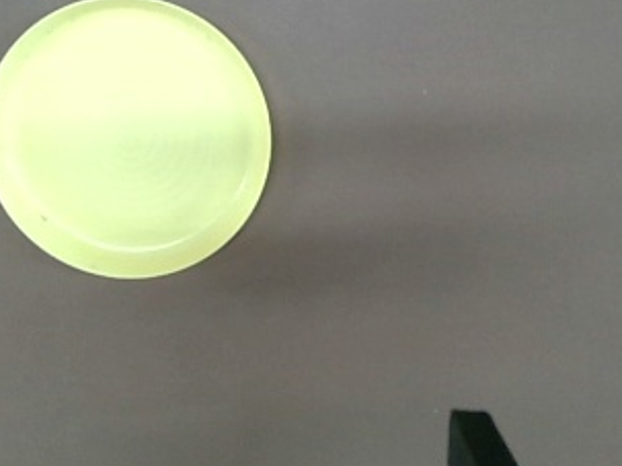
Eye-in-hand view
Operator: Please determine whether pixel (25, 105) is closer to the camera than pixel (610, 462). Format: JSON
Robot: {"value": true}
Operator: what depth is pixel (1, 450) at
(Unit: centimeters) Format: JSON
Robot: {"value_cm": 58.2}
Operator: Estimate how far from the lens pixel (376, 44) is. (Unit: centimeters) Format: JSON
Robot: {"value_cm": 50.6}
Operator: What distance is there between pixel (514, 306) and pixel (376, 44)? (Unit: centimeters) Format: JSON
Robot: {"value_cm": 20.5}
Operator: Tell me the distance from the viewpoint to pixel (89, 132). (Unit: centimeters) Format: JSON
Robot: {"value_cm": 51.3}
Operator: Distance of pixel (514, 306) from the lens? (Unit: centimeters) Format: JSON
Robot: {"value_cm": 56.3}
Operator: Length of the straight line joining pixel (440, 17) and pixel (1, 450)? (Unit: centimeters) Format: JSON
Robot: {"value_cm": 43.2}
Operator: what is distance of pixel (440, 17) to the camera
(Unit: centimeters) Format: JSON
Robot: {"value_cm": 50.2}
